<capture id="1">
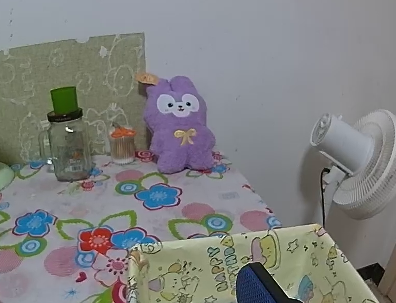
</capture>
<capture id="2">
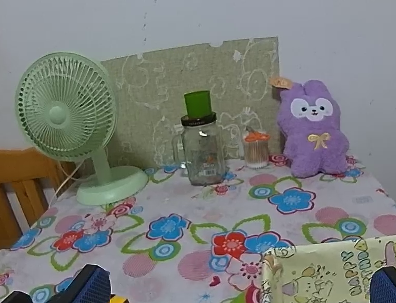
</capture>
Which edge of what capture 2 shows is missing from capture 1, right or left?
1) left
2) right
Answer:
1
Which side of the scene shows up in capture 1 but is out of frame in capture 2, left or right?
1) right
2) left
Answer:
1
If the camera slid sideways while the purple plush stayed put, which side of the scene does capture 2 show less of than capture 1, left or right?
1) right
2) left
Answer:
1
